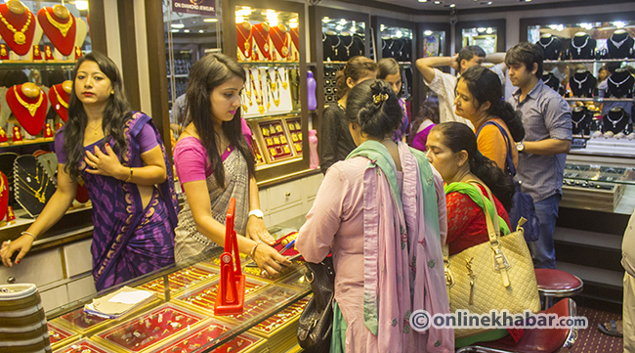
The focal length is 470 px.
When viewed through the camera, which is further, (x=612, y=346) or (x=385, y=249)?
(x=612, y=346)

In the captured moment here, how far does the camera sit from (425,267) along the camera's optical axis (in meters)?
1.48

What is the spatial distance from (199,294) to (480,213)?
1088 millimetres

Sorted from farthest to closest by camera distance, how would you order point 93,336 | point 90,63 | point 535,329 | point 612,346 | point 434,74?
point 434,74 → point 612,346 → point 90,63 → point 535,329 → point 93,336

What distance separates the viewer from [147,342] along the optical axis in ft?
4.40

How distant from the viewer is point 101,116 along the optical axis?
2387 millimetres

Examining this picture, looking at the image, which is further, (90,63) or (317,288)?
(90,63)

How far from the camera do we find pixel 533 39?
6629 millimetres

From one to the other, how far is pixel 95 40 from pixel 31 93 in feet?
1.56

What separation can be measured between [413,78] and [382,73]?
3559 mm

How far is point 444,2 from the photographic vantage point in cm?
629

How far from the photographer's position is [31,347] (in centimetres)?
104

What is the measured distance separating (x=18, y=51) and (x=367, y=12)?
4111mm

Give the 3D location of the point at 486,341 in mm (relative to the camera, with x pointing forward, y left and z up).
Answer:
(1807, -649, -632)

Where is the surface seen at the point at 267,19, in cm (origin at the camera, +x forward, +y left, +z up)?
(409, 44, 136)

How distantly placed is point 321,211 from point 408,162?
1.04 ft

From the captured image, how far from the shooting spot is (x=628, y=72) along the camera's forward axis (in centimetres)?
575

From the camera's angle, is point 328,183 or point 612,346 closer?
point 328,183

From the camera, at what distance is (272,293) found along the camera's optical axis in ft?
5.32

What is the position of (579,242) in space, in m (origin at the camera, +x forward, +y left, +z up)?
(3.57, -1.99, -0.50)

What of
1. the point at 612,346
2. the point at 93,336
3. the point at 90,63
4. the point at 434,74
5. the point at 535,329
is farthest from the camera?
the point at 434,74

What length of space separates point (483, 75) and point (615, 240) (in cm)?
196

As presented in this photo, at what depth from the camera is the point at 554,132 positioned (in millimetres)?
3084
